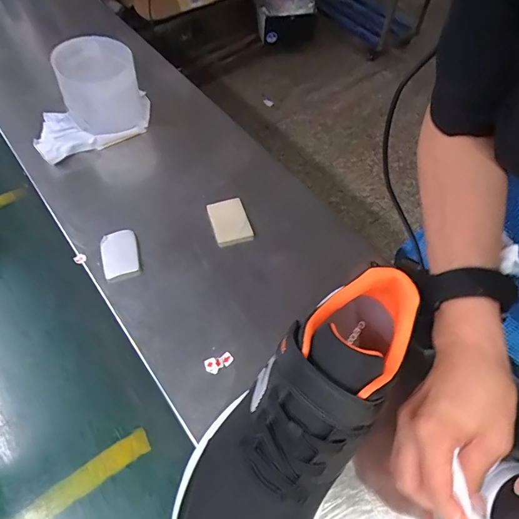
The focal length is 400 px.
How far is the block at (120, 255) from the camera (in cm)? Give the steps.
Opposite edges: (115, 231), (124, 277)
Physical size ≈ 5.0 cm
Size in pixels = √((124 − 115)² + (277 − 231)²) = 47 px
Depth = focal length × physical size ÷ size in pixels = 400 × 5.0 ÷ 47 = 42.6 cm
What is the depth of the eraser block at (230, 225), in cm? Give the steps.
Opposite edges: (223, 200), (237, 243)
Physical size ≈ 5.1 cm
Size in pixels = √((237 − 223)² + (243 − 200)²) = 45 px
Depth = focal length × physical size ÷ size in pixels = 400 × 5.1 ÷ 45 = 45.3 cm
